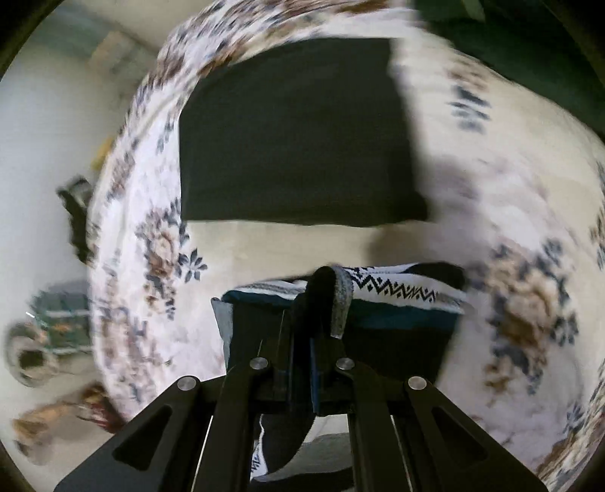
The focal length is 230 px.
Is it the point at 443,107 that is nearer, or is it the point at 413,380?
the point at 413,380

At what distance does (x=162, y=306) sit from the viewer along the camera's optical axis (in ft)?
0.829

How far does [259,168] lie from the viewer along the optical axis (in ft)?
0.668

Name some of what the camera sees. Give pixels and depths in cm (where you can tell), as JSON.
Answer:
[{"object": "floral bedspread", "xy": [511, 212]}, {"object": "folded black cloth", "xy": [295, 133], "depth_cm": 19.3}]

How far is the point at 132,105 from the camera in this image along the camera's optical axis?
375mm

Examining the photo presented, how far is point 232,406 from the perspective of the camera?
0.176 ft

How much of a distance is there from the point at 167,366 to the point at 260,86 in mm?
361

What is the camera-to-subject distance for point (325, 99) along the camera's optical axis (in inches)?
7.25

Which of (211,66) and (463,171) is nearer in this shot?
(463,171)

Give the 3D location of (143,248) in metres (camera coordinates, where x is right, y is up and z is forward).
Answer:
(-0.225, 0.011, 0.274)

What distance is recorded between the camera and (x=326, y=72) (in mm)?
181

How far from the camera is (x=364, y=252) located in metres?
0.174

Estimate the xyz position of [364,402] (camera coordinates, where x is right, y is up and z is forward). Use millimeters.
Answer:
(18, -42, 57)

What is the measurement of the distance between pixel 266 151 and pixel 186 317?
0.197 meters

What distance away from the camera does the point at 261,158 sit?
0.664ft

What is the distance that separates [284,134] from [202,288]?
174 millimetres

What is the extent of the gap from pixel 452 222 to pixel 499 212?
4.5cm

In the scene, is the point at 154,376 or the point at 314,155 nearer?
the point at 314,155
